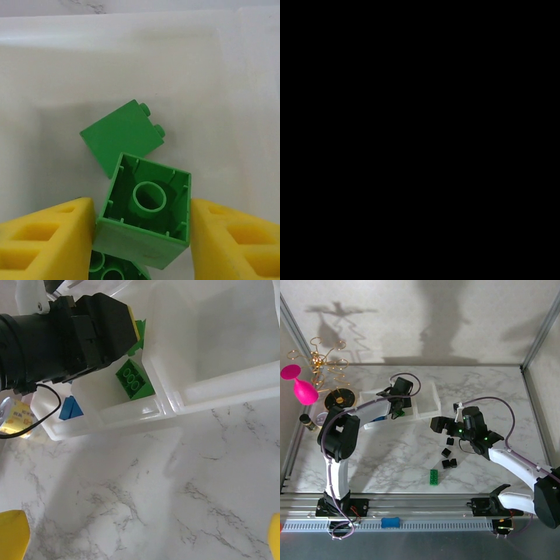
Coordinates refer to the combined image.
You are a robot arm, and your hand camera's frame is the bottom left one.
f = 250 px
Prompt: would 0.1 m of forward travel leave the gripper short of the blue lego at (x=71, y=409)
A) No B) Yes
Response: B

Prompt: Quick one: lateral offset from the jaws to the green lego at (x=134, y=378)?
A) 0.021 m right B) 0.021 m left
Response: B

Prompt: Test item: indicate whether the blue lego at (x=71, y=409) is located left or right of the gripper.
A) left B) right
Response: A

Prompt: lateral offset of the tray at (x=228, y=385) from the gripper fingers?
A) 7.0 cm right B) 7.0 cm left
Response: A

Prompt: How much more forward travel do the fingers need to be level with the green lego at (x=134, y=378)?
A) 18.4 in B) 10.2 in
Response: B

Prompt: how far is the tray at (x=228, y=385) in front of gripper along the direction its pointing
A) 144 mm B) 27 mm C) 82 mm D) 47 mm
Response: A

